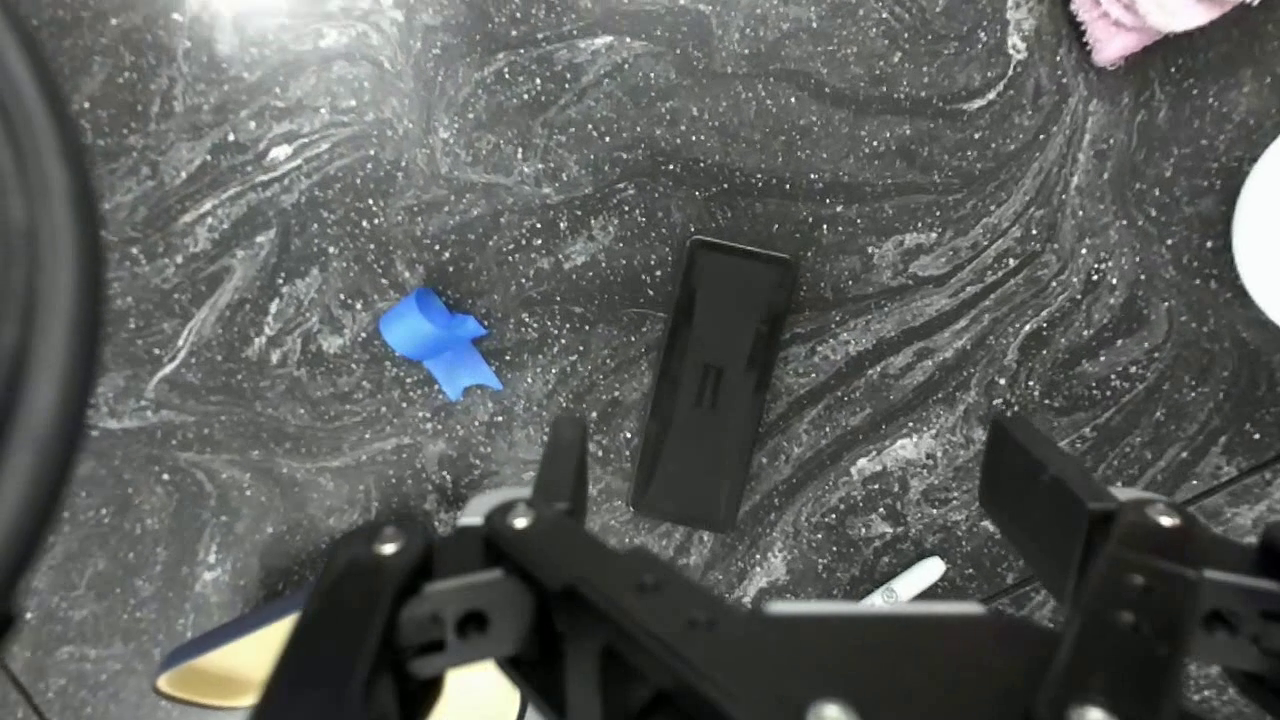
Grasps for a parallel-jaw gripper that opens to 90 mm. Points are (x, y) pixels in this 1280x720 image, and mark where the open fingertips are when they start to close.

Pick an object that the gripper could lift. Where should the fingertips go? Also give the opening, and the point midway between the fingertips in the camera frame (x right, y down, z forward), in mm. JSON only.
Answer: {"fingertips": [[400, 368], [470, 286]], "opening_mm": 51, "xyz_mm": [-95, -15, 332]}

